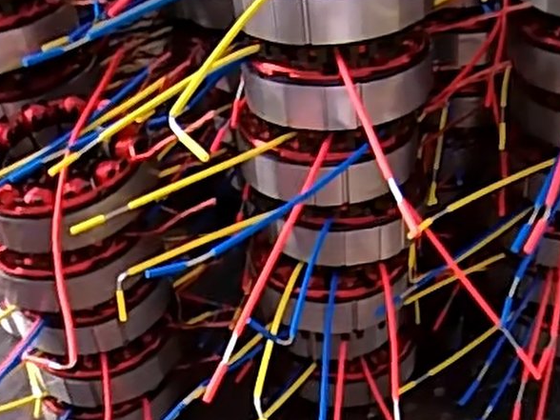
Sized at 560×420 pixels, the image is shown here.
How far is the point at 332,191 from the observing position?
0.350 metres

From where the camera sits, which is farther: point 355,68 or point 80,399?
point 80,399

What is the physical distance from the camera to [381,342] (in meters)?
0.439

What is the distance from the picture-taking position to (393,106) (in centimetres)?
34.2

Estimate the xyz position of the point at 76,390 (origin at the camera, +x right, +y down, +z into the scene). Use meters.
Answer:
(-0.109, 0.097, 0.412)

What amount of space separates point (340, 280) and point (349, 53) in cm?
11.9

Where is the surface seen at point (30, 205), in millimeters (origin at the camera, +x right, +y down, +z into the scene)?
(-109, -2, 333)

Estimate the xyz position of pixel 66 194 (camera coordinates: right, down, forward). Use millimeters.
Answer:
(-93, -7, 331)

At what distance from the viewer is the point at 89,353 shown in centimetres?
40.0

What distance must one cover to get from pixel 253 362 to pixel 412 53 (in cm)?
22.5

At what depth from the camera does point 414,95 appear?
346 mm

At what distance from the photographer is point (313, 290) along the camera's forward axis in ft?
1.259

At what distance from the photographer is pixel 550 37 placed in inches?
13.66

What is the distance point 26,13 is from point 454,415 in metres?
0.326

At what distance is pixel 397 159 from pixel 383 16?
7.8cm

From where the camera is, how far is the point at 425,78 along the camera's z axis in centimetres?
34.8

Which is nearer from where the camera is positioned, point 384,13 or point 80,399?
point 384,13

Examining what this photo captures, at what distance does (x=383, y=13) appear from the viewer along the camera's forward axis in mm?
308

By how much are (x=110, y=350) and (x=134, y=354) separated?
1.8 centimetres

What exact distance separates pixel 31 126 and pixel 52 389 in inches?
5.80
